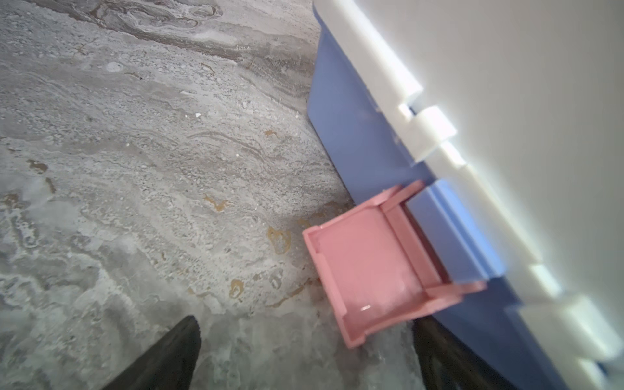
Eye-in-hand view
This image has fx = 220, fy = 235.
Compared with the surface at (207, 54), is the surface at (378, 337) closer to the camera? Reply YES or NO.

YES

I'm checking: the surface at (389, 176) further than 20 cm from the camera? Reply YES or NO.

NO

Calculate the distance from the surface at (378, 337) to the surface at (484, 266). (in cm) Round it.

around 7 cm

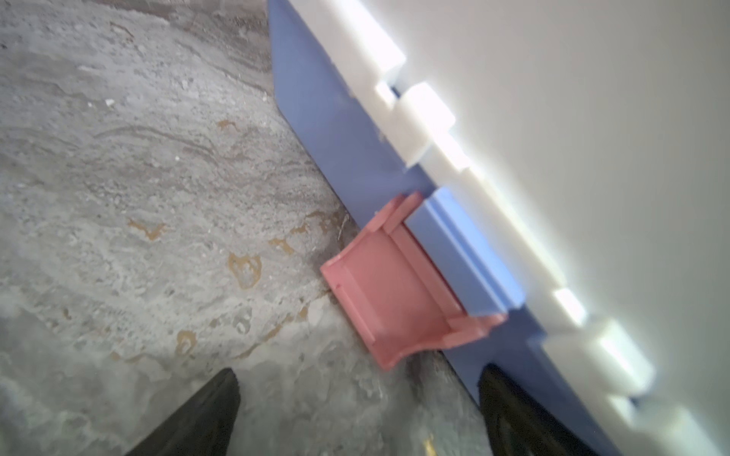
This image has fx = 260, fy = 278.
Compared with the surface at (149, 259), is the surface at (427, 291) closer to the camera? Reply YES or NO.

YES

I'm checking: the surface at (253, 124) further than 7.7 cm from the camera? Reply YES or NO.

YES

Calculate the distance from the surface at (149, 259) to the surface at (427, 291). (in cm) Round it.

around 11 cm

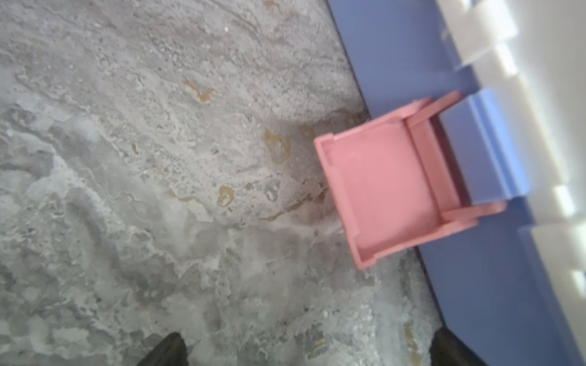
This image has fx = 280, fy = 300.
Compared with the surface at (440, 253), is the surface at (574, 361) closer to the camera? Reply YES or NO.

YES

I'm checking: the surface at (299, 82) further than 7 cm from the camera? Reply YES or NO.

YES

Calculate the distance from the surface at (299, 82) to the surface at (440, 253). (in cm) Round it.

around 11 cm

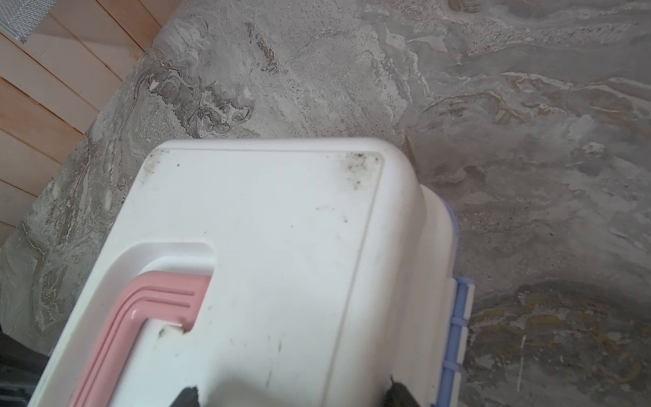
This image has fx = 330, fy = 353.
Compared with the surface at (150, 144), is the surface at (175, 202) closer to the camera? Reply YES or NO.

YES

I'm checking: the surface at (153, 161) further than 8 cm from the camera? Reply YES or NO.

YES

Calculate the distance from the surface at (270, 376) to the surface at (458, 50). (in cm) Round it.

around 27 cm

